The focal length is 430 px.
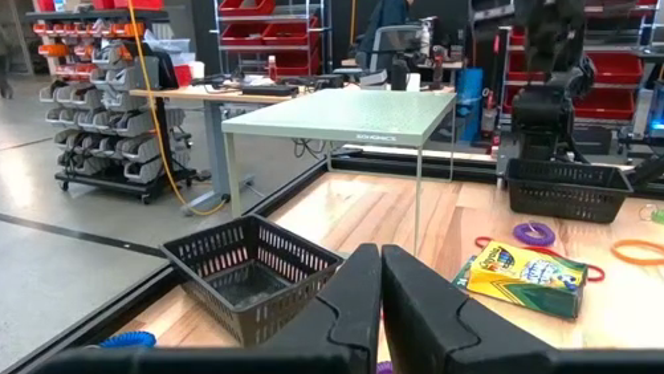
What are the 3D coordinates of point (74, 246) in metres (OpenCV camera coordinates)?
(-1.384, 0.319, 2.331)

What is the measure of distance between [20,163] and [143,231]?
6.926 ft

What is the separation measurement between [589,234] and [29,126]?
522.6 cm

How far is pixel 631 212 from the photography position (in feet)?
1.943

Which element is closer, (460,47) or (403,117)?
(403,117)

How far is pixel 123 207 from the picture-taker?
111.90 inches

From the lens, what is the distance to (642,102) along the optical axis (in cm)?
332.3

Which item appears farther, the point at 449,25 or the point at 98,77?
the point at 449,25

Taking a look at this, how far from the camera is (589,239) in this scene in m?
0.523

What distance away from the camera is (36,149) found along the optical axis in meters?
4.088

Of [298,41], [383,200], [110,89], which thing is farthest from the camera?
[298,41]

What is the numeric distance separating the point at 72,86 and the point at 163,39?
783 mm

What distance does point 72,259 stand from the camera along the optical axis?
220.3 cm

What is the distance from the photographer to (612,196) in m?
0.547

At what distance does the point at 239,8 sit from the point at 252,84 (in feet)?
8.877

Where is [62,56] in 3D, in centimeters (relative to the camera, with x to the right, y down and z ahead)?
(-180.3, -87.5, 291.4)

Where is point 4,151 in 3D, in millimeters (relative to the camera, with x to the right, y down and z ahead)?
(-3013, -322, 4000)

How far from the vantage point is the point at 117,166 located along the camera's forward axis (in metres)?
2.953

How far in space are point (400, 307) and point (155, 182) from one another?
9.992 feet

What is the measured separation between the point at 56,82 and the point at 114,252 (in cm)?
149.8

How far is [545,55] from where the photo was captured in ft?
1.902

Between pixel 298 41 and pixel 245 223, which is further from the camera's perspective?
pixel 298 41

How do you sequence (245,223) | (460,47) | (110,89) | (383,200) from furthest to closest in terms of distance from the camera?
(460,47)
(110,89)
(383,200)
(245,223)
